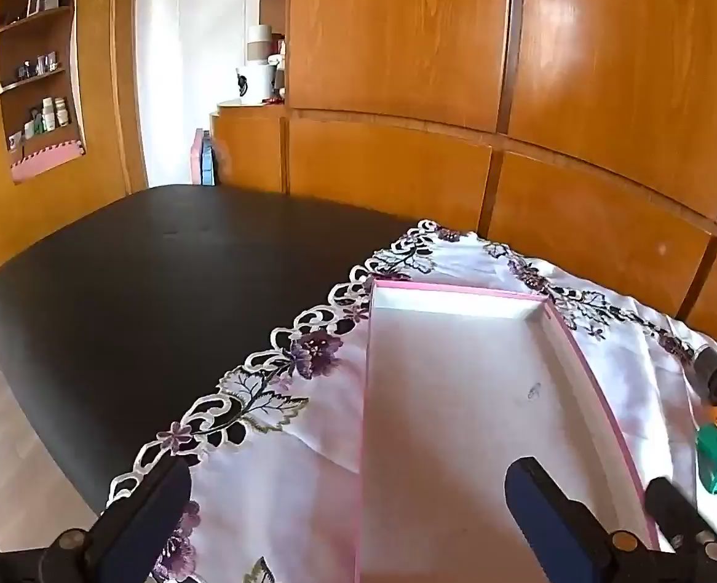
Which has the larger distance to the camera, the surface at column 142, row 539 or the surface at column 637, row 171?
That's the surface at column 637, row 171.
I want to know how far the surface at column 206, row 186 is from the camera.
Roughly 30.6 in.
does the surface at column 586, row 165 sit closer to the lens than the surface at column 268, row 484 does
no
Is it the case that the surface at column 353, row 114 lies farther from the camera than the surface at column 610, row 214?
yes
